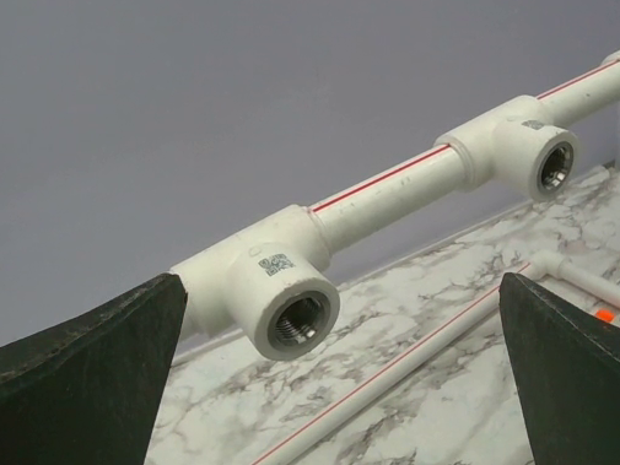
What is the distance between the camera and point (438, 383)? Answer in a sentence.
Its depth is about 616 millimetres.
What is the distance between the camera and point (150, 265)? Answer in a sentence.
Its depth is about 682 millimetres.
What is the distance between the camera and point (53, 257)? Answer in a sentence.
Its depth is about 632 millimetres.
What is the distance between the camera and point (32, 231)? Answer in a sentence.
Its depth is about 609 millimetres.
What is the distance between the camera and point (287, 423)? Answer in a sentence.
Its depth is about 625 millimetres.
What is the distance between the camera and point (89, 125)? Answer in a sentence.
Its depth is about 575 millimetres.
